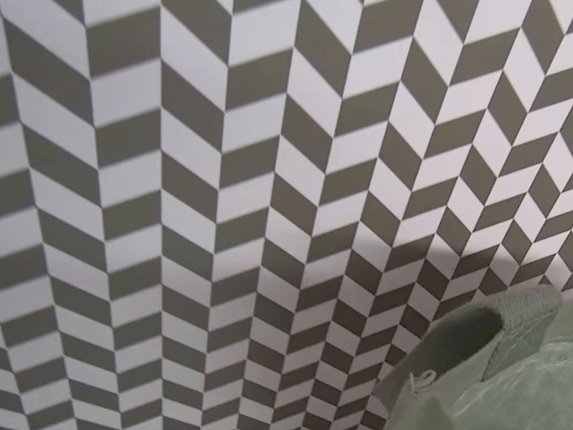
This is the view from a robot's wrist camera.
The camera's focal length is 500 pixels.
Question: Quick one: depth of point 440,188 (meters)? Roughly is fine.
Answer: 0.31 meters

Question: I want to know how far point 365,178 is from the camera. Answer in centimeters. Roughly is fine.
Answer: 30 centimeters

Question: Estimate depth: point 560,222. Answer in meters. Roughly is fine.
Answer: 0.33 meters

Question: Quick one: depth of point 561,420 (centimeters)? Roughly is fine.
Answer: 27 centimeters

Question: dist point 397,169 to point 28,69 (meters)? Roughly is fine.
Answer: 0.17 meters

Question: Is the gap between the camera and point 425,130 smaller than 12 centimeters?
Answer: no

